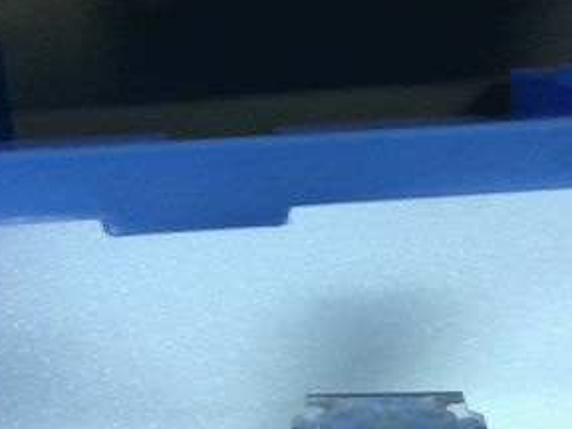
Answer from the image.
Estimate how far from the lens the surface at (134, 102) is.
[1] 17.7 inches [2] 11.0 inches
[2]
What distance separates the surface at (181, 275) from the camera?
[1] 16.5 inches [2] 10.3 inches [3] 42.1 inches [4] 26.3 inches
[2]
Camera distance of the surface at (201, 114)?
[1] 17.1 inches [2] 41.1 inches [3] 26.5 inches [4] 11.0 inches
[4]
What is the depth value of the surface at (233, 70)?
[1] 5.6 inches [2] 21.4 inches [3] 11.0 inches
[3]
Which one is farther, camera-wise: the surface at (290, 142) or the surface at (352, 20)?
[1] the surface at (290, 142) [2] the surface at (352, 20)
[2]
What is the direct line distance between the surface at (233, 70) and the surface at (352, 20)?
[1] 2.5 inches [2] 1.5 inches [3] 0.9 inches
[2]
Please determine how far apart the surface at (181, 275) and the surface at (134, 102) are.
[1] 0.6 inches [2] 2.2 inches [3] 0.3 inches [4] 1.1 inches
[2]
